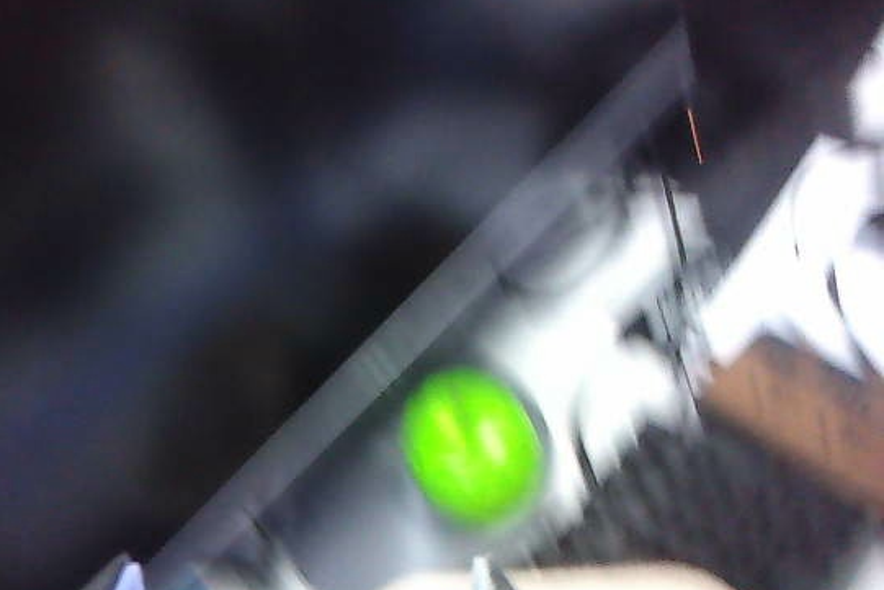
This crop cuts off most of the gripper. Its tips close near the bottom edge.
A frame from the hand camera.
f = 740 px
What's the remaining forward stroke to the green apple? Measure in cm. Answer in JSON. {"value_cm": 27.0}
Does reaching the green apple mean moving the hand left or right? Answer in JSON. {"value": "right"}
